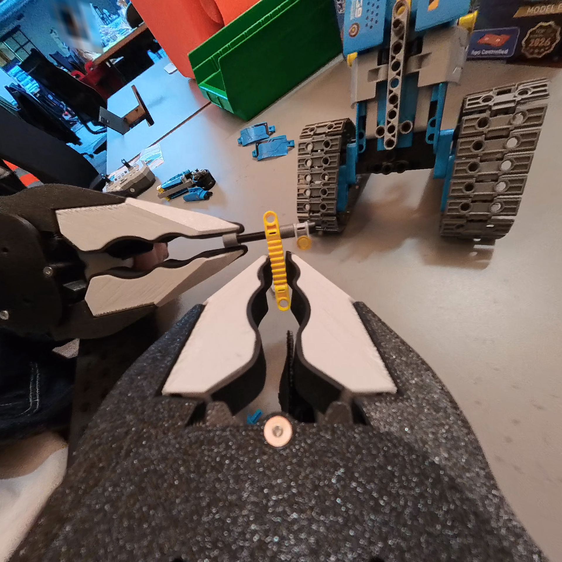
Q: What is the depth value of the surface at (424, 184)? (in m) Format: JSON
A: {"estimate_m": 0.232}
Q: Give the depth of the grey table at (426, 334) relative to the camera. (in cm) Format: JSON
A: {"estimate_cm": 16.5}
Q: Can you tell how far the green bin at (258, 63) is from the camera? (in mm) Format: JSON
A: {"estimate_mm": 405}
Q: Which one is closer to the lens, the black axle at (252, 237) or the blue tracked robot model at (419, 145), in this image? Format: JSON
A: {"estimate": "black axle"}
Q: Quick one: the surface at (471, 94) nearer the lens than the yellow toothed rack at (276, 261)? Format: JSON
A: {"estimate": false}
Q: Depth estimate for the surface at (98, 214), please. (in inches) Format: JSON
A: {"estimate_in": 5.1}
